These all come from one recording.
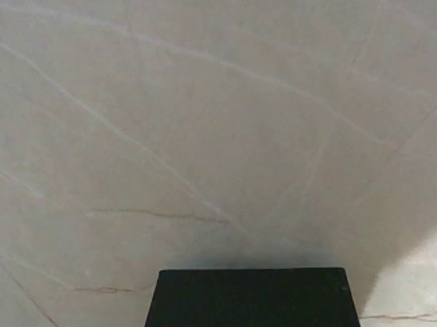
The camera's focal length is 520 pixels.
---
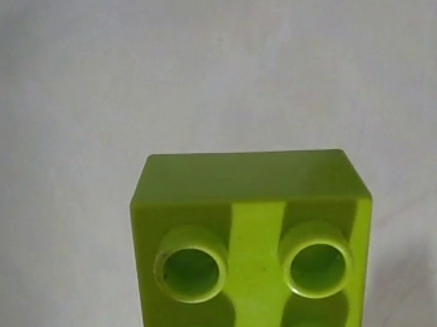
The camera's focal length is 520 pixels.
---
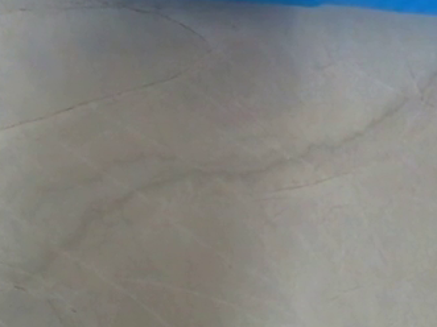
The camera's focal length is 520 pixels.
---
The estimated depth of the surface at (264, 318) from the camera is 239 mm.
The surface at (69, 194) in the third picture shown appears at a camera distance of 229 mm.
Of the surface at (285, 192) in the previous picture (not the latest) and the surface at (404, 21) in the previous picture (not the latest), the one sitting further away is the surface at (404, 21) in the previous picture (not the latest).
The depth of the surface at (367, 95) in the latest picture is 265 mm.
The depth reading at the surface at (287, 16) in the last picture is 261 mm.
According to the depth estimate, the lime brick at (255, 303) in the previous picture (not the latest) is 75 mm from the camera.
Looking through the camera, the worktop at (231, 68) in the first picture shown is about 82 mm away.
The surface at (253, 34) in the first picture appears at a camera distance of 80 mm.
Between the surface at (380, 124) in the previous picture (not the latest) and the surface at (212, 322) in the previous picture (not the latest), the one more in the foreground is the surface at (212, 322) in the previous picture (not the latest).
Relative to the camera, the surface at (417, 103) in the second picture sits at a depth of 188 mm.
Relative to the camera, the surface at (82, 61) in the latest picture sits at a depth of 237 mm.
